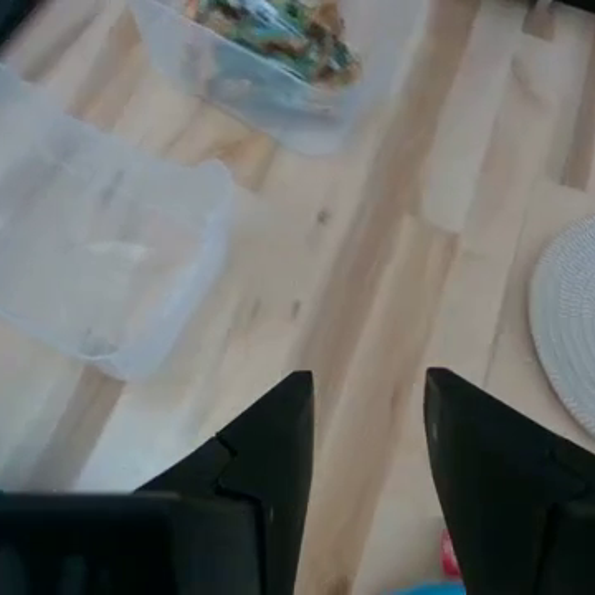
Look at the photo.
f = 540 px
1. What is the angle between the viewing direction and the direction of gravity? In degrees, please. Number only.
23
